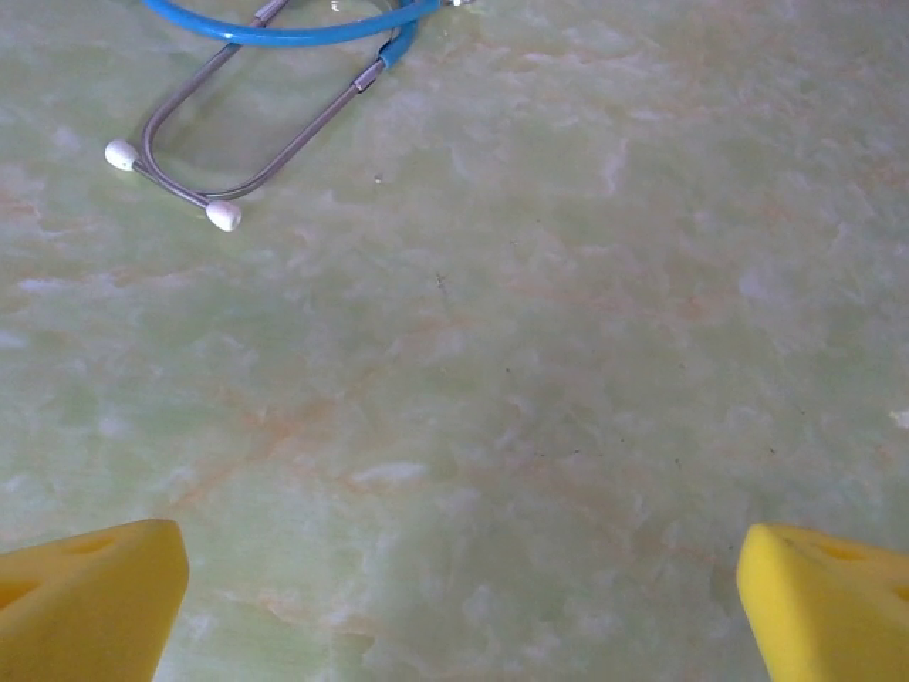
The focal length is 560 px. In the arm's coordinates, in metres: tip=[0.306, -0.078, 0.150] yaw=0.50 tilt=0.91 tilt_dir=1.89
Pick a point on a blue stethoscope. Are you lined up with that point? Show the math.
Blue stethoscope: at (121, 155)
Going straight down, the gripper lands at: (380, 541)
Error right in the image ≈ -0.124 m
Error up in the image ≈ 0.152 m
Image right, in the arm's axes = (cos(yaw), sin(yaw)) = (cos(0.50), sin(0.50)) = (0.878, 0.479)
Image up, in the arm's axes = (-sin(yaw), cos(yaw)) = (-0.479, 0.878)
Move = error right * image right + error up * image up = -0.124 * (0.878, 0.479) + 0.152 * (-0.479, 0.878) = (-0.182, 0.074) m
New position = tip + move = (0.306, -0.078) + (-0.182, 0.074) = (0.124, -0.004) m
Length of the move = sqrt((-0.182)^2 + 0.074^2) = 0.196 m
Lined up (within 0.02 m)? 0.196 >= 0.02, so no
